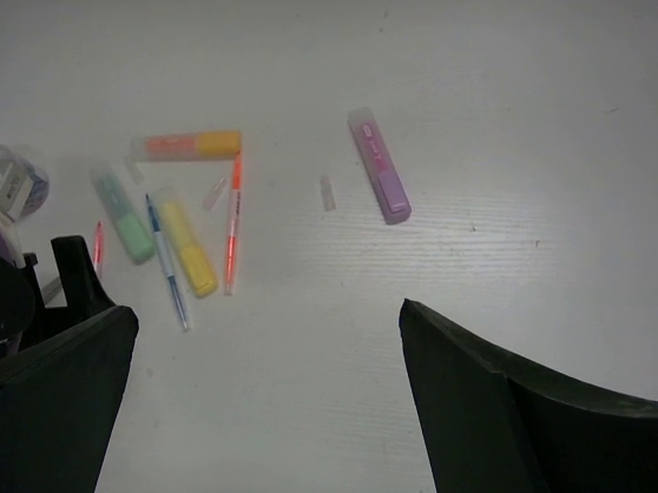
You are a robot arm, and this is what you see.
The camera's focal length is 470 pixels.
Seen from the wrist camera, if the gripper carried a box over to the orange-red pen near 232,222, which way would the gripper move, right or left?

left

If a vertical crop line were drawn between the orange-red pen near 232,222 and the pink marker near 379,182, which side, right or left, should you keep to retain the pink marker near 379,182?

right

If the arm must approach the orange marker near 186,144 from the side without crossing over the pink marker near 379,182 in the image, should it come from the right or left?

left

